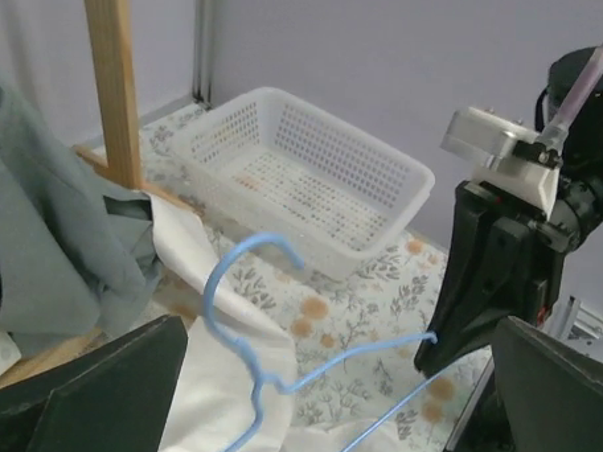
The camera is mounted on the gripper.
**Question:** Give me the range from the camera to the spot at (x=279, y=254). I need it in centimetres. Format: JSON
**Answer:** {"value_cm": 78.5}

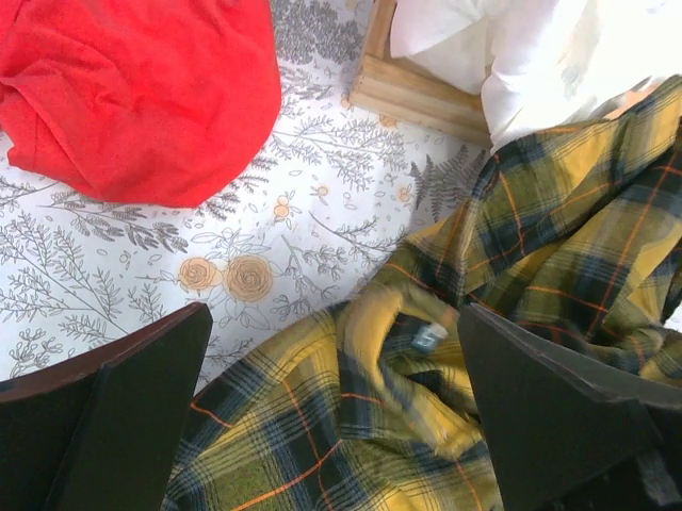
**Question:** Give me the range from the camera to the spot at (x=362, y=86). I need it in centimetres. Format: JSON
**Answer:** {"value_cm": 37.6}

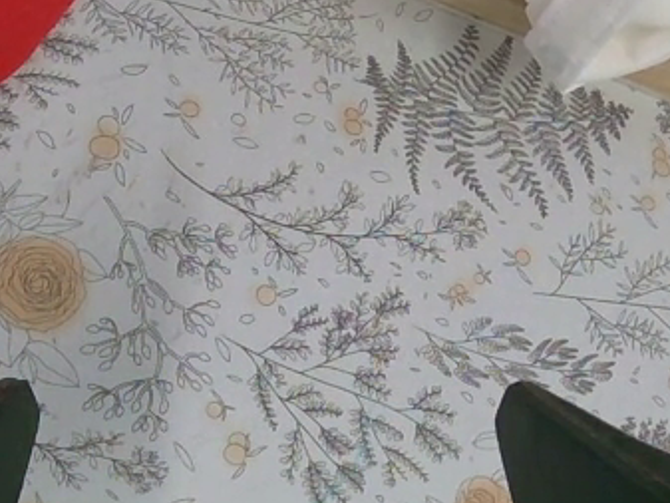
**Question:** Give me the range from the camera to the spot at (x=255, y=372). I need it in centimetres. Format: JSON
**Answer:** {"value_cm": 32.9}

